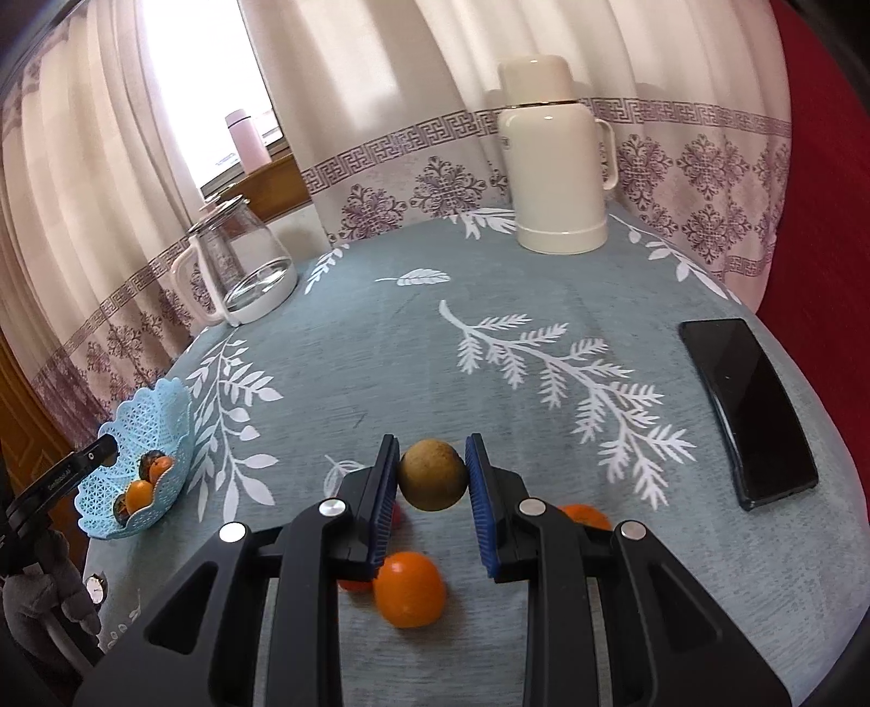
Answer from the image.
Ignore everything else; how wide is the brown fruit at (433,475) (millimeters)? ~25 mm
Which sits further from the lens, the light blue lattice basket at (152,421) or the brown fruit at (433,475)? the light blue lattice basket
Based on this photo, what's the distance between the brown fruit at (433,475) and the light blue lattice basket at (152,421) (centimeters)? ~40.8 cm
